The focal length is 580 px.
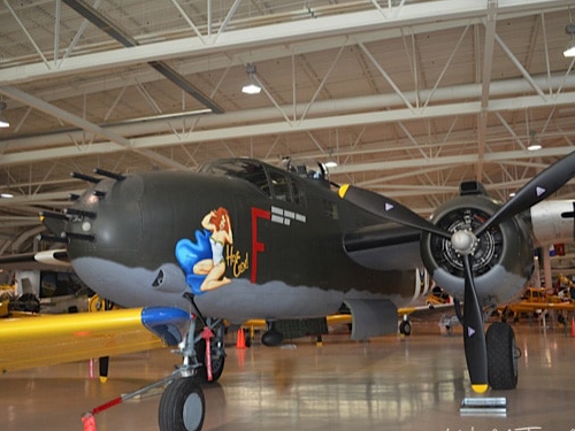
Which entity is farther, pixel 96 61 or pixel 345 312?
pixel 96 61

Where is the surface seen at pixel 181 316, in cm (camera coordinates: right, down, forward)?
(-104, 99, 572)

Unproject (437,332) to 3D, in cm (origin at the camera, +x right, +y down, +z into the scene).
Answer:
(767, 599, 2939)

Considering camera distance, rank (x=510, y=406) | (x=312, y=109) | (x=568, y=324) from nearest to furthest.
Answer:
1. (x=510, y=406)
2. (x=312, y=109)
3. (x=568, y=324)

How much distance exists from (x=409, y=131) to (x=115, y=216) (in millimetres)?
19749

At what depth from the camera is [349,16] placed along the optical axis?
10.9 m

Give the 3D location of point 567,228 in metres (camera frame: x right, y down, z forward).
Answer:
(4.41, 0.20, 9.00)

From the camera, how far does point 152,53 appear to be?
1192 centimetres

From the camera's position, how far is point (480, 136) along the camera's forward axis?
18.3m

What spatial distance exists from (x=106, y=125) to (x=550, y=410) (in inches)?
650

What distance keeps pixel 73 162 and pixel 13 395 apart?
19.1m

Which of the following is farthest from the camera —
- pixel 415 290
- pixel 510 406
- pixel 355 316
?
pixel 415 290

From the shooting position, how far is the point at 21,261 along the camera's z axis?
13014mm

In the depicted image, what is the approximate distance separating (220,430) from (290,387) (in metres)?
3.63

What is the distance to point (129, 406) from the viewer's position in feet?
28.6

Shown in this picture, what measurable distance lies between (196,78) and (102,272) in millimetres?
13331

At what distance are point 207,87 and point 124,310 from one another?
14.2 metres

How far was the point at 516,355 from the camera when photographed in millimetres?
8881

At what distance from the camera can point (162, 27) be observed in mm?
14853

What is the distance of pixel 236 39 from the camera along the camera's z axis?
37.0ft

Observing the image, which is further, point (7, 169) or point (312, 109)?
point (7, 169)

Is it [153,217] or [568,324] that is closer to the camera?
[153,217]

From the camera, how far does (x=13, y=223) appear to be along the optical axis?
38.0 metres
